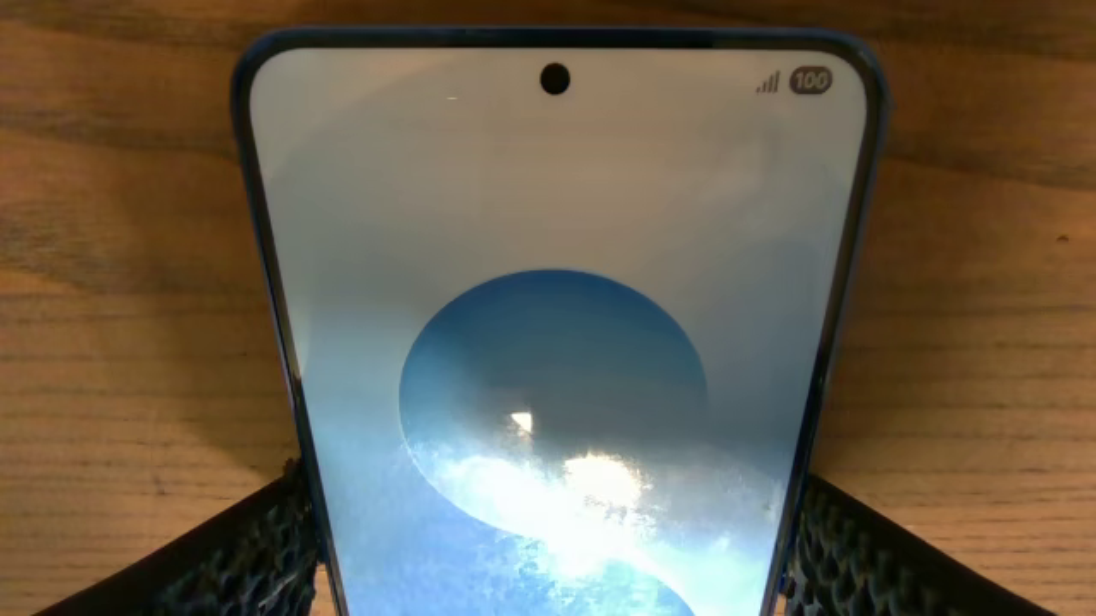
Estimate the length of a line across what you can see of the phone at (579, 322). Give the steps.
Real span ~ 7.4 cm
Edges: (276, 322), (838, 322)
Apparent span = 838 - 276 = 562 px
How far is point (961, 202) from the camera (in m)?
0.074
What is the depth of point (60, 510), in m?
0.096
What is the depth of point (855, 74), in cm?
6.2
